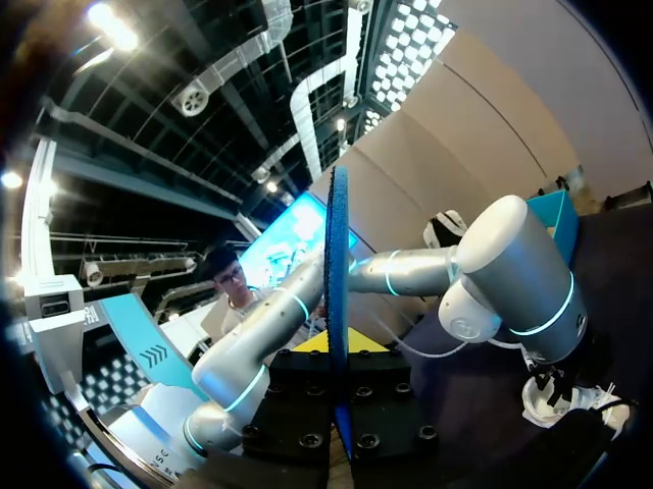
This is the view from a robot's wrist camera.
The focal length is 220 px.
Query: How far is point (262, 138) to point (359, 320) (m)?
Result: 5.06
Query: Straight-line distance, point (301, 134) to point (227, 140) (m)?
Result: 2.04
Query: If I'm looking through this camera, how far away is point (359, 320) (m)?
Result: 2.06
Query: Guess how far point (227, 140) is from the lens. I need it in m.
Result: 4.24
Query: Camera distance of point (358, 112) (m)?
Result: 5.47
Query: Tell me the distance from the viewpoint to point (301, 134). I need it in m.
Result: 5.25
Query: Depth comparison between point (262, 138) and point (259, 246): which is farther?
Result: point (262, 138)
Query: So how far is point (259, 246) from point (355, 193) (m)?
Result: 1.03
